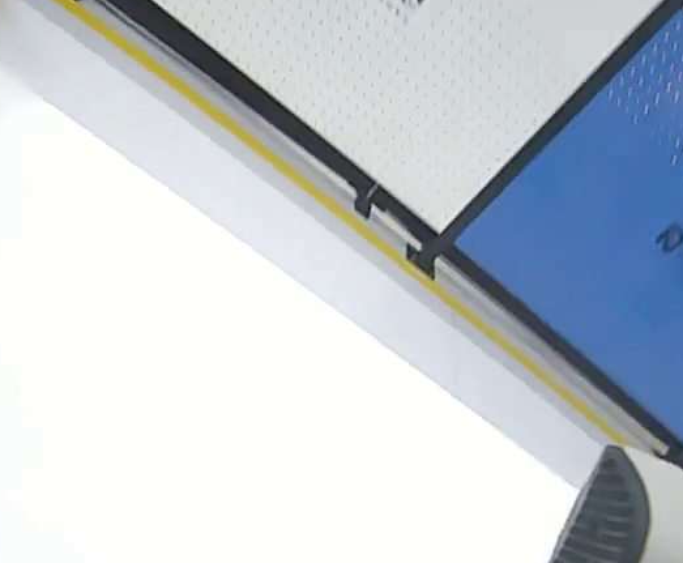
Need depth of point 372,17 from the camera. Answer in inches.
Depth: 82.8 inches.
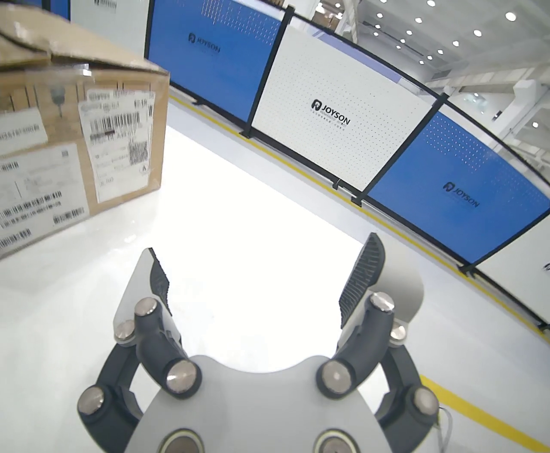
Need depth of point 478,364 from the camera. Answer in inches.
Depth: 49.8 inches.
